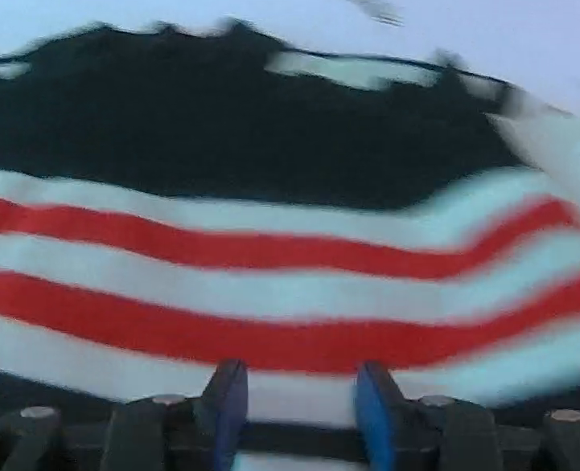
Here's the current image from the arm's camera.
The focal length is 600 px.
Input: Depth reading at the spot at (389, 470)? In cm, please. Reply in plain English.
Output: 9.3 centimetres.
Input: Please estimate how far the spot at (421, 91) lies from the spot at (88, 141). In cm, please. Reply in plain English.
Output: Straight line: 15.4 centimetres.
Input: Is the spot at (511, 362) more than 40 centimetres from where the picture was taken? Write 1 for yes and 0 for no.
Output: 0
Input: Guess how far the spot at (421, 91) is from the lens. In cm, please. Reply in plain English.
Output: 27.3 centimetres or so.
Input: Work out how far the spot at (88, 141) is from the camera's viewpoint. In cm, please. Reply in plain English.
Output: Depth: 25.2 centimetres.
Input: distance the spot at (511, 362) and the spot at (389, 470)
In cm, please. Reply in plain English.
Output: It comes to 7.9 centimetres.
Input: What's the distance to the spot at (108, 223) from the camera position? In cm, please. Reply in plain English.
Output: Roughly 19.4 centimetres.
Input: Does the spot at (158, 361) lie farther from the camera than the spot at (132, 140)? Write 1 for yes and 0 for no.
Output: 0
